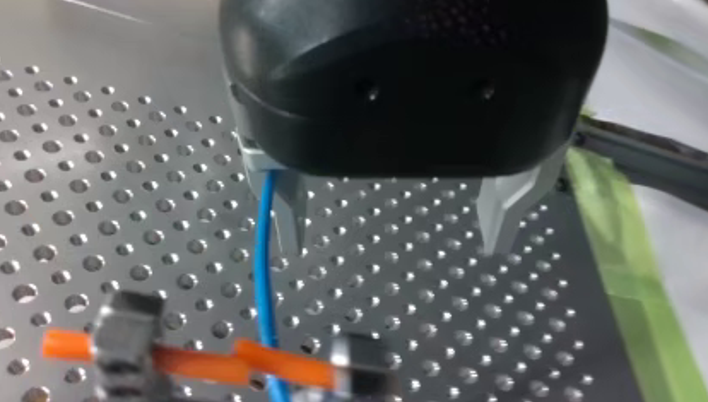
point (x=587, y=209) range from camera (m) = 0.365
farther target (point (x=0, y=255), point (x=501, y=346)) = point (x=501, y=346)
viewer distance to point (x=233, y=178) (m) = 0.289
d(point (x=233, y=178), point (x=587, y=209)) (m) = 0.244
